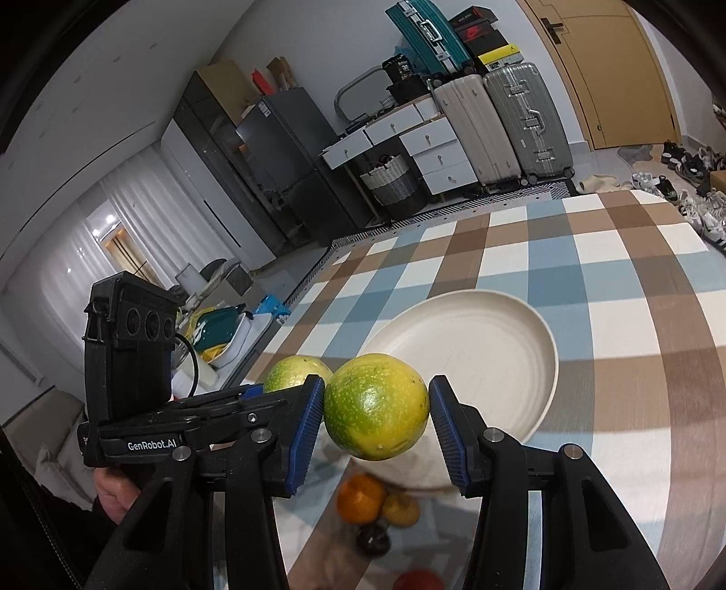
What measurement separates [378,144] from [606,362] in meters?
2.084

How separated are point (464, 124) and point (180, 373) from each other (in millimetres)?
1871

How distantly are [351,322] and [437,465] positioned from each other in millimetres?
265

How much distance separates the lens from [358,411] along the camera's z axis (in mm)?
102

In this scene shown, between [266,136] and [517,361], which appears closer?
[517,361]

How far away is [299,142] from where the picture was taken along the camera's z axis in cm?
189.1

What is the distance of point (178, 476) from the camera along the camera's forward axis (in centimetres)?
5.1

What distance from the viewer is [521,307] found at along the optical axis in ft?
0.734

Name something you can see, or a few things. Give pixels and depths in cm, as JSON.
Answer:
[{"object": "yellow-green fruit", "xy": [376, 406], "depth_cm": 10.2}]

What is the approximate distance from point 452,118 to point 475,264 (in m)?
1.559

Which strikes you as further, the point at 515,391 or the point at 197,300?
the point at 197,300

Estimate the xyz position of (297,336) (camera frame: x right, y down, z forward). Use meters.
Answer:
(-0.134, 0.038, 0.460)

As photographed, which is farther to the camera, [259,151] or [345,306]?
[259,151]

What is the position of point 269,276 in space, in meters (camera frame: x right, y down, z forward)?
(-1.253, -0.442, 3.081)

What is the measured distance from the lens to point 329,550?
0.533 feet

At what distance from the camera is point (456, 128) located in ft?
4.600

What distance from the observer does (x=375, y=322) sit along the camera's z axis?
37.0 cm

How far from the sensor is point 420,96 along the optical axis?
4.521 ft
